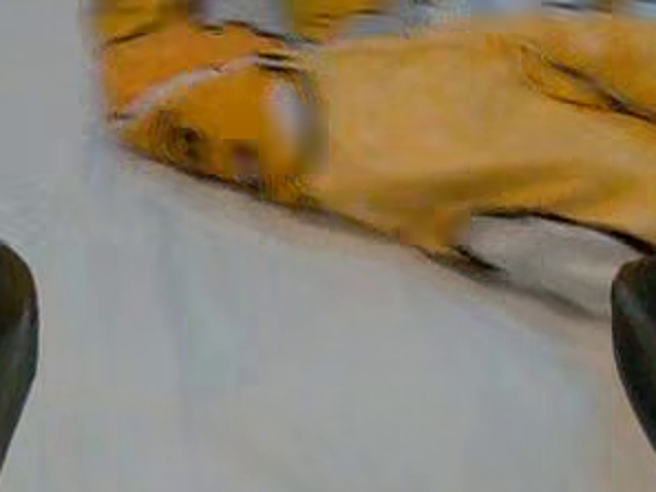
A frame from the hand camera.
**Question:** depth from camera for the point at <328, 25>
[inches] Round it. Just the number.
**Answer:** 20

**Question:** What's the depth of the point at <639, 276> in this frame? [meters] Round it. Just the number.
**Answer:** 0.10

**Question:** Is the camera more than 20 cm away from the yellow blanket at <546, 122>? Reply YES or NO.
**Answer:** YES.

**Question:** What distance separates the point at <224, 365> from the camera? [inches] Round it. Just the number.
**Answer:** 12

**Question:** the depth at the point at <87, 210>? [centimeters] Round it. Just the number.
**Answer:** 37

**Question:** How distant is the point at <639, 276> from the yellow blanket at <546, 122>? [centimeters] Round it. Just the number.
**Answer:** 30

